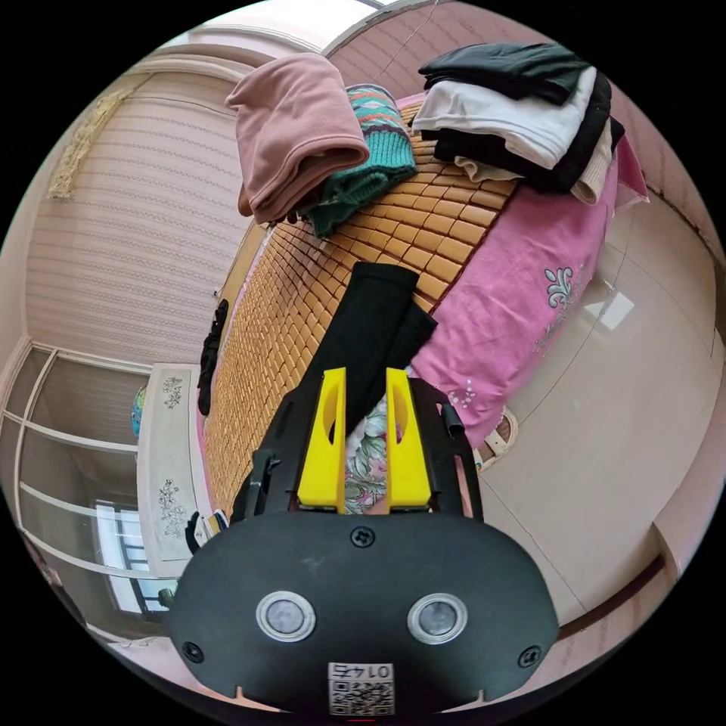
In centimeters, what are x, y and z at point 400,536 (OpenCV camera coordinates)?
(0.9, 4.2, 4.3)

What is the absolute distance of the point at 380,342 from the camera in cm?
19.3

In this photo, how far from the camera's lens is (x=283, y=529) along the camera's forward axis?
4.4 cm

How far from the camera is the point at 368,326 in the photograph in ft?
0.655

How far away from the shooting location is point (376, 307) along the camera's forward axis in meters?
0.197

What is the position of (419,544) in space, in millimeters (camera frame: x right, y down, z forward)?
(13, 43, 41)

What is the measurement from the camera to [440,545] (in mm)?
40

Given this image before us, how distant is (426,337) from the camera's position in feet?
0.573

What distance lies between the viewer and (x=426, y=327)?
172 millimetres

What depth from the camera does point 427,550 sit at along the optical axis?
0.039m

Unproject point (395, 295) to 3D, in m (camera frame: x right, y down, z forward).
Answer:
(0.028, -0.068, 0.188)

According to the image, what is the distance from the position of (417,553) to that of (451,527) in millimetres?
11

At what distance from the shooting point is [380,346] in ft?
0.631
